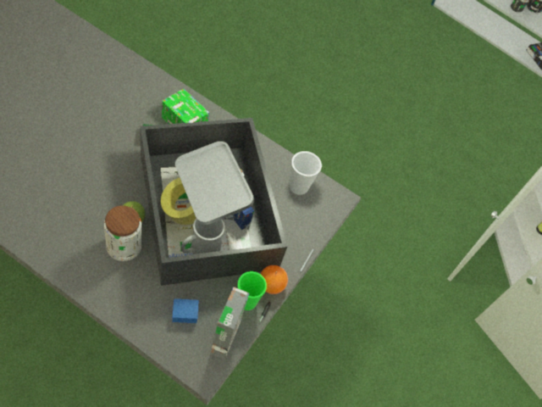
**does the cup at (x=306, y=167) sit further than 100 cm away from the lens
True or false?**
true

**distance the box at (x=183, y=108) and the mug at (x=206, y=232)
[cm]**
about 37 cm

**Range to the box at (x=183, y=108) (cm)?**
about 178 cm

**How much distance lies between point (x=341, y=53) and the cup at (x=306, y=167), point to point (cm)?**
about 138 cm

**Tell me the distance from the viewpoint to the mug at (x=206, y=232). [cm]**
about 165 cm

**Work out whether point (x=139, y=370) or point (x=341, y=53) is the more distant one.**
point (x=341, y=53)

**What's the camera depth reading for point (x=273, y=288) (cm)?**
about 156 cm

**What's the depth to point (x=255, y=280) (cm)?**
about 154 cm

